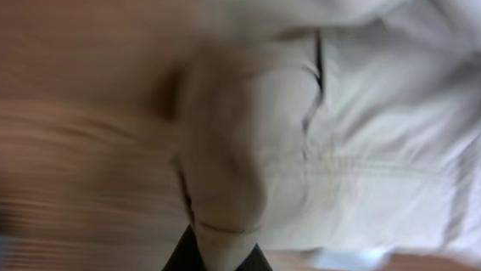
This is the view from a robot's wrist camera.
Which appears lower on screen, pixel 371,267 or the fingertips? pixel 371,267
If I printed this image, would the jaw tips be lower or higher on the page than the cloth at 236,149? lower
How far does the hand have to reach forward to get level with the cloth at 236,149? 2.3 in
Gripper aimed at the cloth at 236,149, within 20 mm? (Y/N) Y
